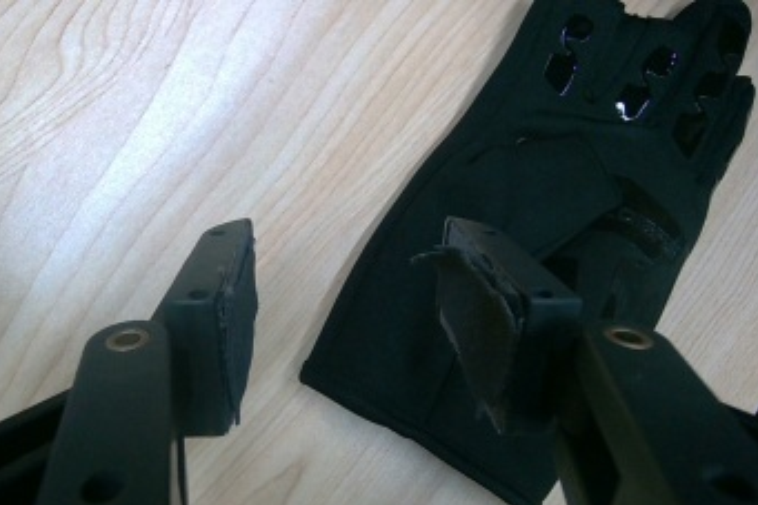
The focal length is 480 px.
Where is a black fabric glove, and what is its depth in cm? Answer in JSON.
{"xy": [581, 156], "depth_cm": 17.3}
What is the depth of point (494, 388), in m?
0.085
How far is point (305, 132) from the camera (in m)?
0.176
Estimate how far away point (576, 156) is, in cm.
17.3
